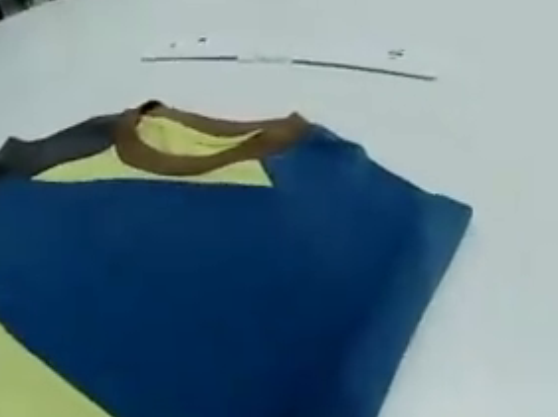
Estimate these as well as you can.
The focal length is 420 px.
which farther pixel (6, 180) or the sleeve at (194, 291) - Pixel (6, 180).
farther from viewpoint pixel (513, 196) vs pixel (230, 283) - Pixel (513, 196).
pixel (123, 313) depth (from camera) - 0.17m.
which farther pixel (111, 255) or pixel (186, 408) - Pixel (111, 255).
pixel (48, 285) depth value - 0.18m.
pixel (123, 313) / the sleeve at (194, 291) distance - 0.03m.
